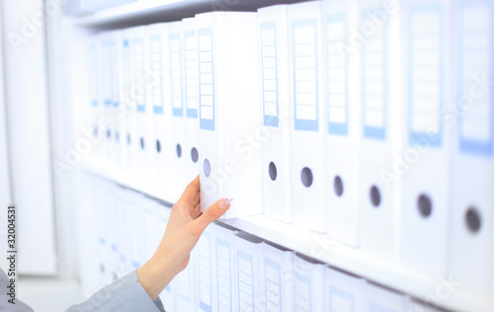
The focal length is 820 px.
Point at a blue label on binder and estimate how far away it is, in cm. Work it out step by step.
Pixel: (425, 67)
Endpoints: (425, 143), (426, 4)
Size in the image = sqrt((426 - 425)^2 + (143 - 4)^2) = 139 px
True size ≈ 17.0 cm
Depth = focal length * true size / size in the image = 820 * 17.0 / 139 = 100.3 cm
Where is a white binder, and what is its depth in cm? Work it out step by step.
Pixel: (276, 110)
Endpoints: (274, 7), (280, 220)
Size in the image = sqrt((280 - 274)^2 + (220 - 7)^2) = 213 px
True size ≈ 32.4 cm
Depth = focal length * true size / size in the image = 820 * 32.4 / 213 = 124.7 cm
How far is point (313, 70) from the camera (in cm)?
115.1
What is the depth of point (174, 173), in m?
1.535
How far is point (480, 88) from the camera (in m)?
0.946
